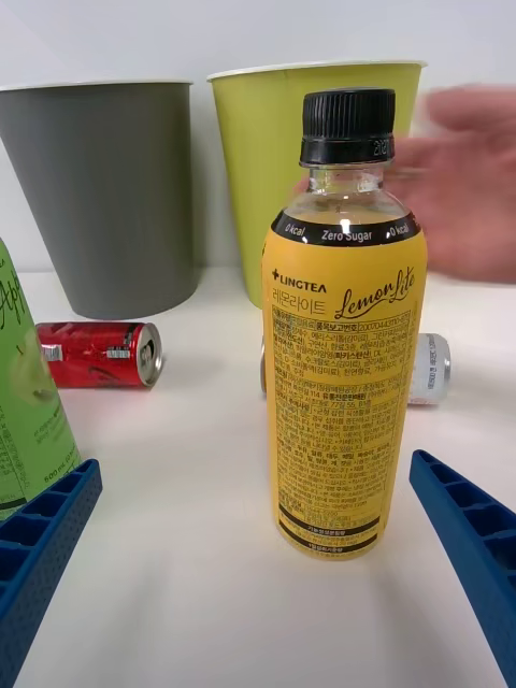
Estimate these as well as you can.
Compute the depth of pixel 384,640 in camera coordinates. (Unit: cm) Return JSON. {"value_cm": 18}
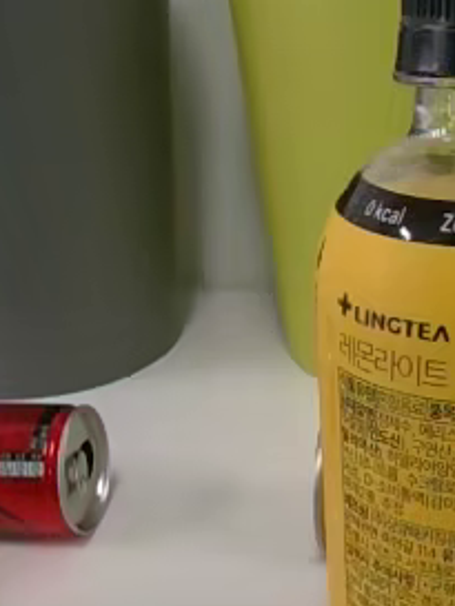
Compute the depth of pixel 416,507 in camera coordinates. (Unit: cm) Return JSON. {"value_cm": 15}
